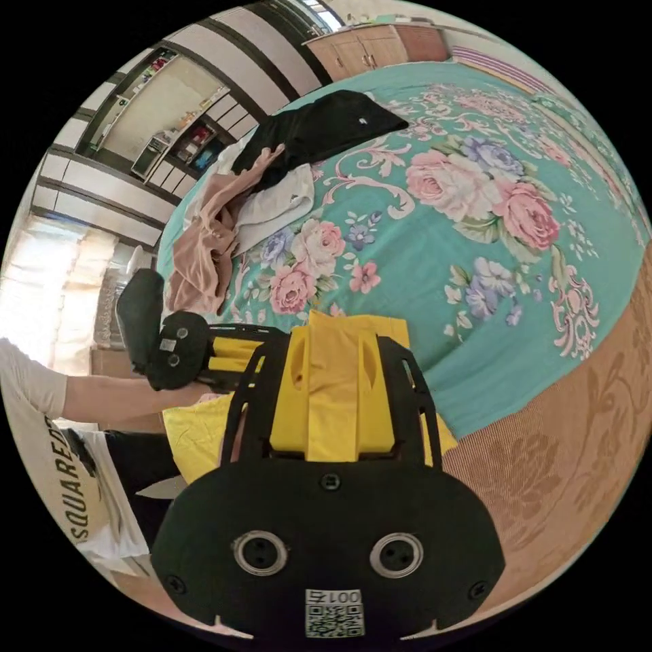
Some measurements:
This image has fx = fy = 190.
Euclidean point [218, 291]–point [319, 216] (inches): 11.4
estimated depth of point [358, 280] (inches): 11.5
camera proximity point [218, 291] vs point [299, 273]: point [299, 273]
